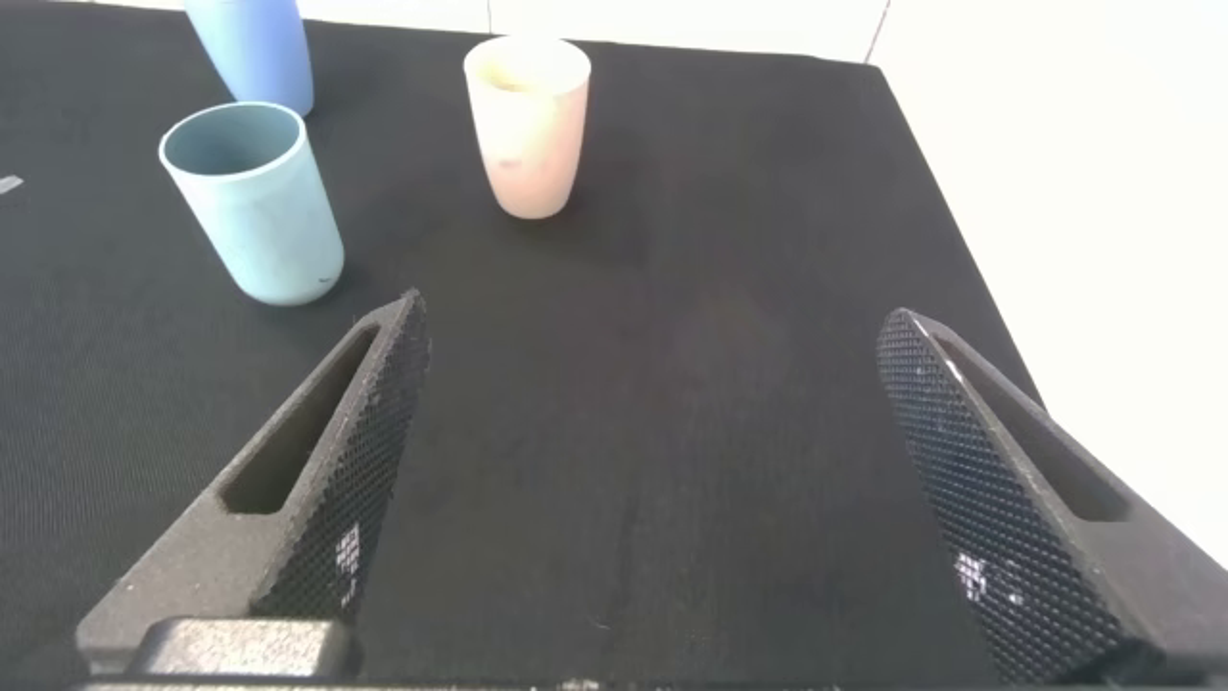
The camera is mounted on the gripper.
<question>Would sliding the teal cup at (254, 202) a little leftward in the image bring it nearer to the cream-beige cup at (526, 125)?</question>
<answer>no</answer>
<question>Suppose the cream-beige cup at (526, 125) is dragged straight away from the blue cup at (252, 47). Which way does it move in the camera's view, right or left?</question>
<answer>right</answer>
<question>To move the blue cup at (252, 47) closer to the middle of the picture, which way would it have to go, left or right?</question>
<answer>right</answer>
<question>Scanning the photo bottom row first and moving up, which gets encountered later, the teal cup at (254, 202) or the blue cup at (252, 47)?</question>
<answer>the blue cup</answer>
